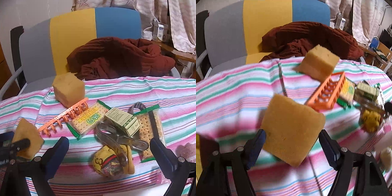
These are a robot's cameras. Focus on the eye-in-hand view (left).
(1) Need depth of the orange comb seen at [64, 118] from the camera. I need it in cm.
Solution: 22.9 centimeters
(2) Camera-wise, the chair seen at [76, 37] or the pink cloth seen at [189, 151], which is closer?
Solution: the pink cloth
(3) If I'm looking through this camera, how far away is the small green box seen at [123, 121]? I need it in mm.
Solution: 184 millimeters
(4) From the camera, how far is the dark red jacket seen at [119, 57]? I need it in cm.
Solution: 48.7 centimeters
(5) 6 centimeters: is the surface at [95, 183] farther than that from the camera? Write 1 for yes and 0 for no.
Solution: 1
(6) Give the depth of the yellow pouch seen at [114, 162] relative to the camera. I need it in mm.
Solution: 130 millimeters
